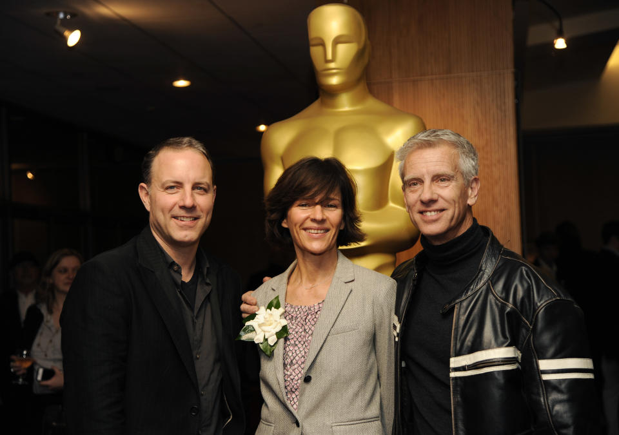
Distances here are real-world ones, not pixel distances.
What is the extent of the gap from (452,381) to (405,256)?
1.93 metres

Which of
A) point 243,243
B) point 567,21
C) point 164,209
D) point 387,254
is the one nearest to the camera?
point 164,209

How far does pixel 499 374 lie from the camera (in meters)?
1.98

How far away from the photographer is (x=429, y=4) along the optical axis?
166 inches

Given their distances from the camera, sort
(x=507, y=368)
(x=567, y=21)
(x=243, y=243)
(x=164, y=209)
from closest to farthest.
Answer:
(x=507, y=368), (x=164, y=209), (x=567, y=21), (x=243, y=243)

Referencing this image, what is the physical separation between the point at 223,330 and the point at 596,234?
9.06m

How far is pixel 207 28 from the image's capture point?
580 centimetres

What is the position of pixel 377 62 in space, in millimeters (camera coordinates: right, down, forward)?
(425, -970, 4273)

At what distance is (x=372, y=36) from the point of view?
4.28 meters

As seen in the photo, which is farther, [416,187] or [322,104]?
[322,104]

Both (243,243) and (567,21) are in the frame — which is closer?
(567,21)

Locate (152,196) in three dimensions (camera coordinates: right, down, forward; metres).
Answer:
(-0.56, -0.08, 2.43)

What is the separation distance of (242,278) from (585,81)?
22.4ft

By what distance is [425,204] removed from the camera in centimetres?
222

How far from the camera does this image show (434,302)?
222 centimetres

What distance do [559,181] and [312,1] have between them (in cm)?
668

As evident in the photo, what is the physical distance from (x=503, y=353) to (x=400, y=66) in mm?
2623

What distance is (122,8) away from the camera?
529cm

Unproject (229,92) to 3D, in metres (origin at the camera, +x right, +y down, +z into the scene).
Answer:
(-0.93, -1.46, 7.96)

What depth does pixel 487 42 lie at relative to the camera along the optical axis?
4.10m

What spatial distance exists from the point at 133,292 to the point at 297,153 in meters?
1.52

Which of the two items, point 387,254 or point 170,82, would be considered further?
point 170,82

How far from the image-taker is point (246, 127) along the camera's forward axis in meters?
10.0
